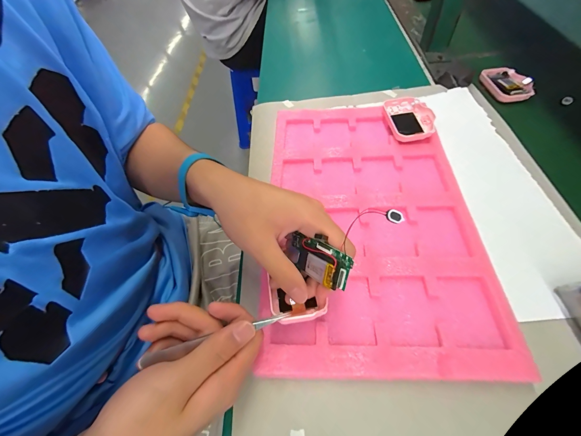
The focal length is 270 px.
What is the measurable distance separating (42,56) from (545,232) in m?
0.51

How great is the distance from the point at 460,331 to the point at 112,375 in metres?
0.40

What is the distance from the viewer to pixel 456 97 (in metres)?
0.44

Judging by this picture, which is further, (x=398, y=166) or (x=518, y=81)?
(x=518, y=81)

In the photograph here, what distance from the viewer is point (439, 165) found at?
1.170 feet

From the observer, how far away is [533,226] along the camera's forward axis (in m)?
0.33

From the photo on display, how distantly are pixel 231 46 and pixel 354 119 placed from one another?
2.748 feet

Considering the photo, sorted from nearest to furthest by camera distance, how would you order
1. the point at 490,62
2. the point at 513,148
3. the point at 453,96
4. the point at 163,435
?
the point at 163,435 < the point at 513,148 < the point at 453,96 < the point at 490,62

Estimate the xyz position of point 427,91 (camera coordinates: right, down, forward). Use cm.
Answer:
(23.4, -21.6, 46.8)

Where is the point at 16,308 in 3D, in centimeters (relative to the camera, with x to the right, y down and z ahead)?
(-19.2, 6.4, 19.2)

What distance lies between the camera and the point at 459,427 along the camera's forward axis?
0.695ft

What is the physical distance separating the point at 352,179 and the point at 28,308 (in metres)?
0.34

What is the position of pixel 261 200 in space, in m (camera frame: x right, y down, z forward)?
(-0.025, -0.015, 0.235)

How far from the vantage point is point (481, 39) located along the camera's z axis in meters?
0.58

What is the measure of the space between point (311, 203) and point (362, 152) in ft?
0.61

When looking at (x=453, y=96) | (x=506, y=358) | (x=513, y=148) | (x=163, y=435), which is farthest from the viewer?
(x=453, y=96)

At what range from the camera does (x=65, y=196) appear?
0.750 ft

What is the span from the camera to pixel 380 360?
234 millimetres

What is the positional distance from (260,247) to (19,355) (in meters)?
0.18

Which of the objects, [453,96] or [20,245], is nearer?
[20,245]

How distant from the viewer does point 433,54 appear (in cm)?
51.6

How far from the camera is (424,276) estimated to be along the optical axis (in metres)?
0.27

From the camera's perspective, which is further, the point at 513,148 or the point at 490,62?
the point at 490,62
